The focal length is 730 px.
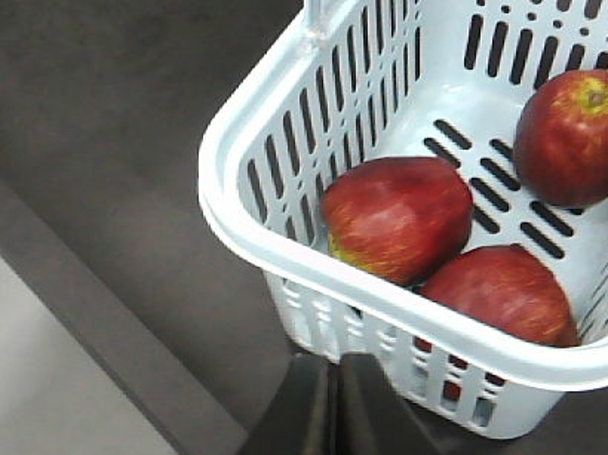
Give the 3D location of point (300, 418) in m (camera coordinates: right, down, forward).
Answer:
(-0.001, 0.025, 0.095)

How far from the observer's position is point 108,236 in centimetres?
48.0

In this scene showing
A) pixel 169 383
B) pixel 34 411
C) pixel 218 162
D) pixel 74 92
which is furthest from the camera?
pixel 34 411

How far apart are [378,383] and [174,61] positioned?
49.5 cm

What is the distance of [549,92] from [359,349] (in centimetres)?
18.0

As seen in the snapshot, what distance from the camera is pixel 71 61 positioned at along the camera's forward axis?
57.6 centimetres

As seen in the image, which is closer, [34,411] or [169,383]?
[169,383]

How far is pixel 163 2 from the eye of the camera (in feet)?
1.980

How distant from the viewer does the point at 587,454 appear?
37.6 centimetres

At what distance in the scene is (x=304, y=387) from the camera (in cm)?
10.4

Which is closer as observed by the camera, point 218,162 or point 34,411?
point 218,162

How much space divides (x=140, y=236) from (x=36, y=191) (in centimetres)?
8.6

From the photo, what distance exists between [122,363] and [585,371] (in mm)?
241

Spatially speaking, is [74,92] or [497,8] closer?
[497,8]

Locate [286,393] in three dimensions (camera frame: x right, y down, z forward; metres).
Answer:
(-0.002, 0.023, 0.102)

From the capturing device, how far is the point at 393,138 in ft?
1.590

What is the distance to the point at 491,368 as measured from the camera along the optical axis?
0.839 feet

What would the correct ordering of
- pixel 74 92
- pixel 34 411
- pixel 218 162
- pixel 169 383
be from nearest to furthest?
pixel 218 162 → pixel 169 383 → pixel 74 92 → pixel 34 411

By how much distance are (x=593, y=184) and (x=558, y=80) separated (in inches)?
2.41

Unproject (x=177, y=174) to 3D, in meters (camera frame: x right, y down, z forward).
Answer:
(-0.086, -0.036, 0.506)

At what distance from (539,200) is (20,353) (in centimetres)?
104.9

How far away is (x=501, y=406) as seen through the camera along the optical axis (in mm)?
326

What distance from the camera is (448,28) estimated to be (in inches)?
18.55
